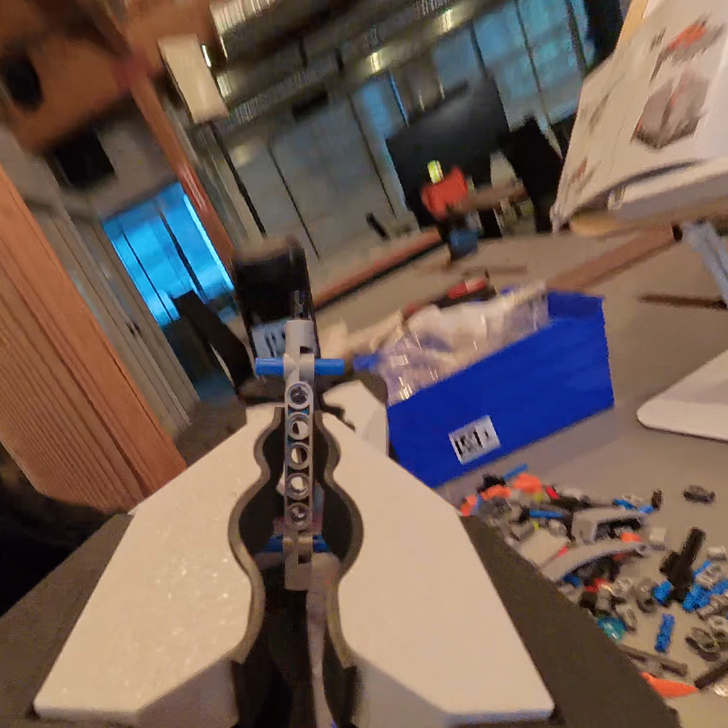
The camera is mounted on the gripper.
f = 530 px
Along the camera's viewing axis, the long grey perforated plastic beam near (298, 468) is 130 mm out.
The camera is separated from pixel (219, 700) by 60 mm.
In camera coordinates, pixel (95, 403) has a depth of 729 mm.
